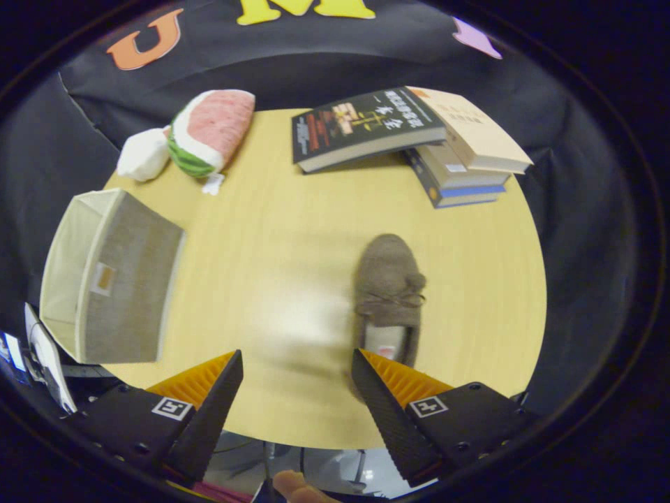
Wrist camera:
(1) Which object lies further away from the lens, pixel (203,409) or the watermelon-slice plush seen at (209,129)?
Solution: watermelon-slice plush seen at (209,129)
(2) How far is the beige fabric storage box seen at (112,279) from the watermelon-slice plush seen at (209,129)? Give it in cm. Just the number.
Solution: 33
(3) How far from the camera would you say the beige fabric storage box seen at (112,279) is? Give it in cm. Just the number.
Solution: 18
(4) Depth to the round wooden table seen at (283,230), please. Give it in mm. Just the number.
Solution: 342
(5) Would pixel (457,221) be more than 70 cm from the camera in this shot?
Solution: Nope
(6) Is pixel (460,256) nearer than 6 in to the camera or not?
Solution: Nope
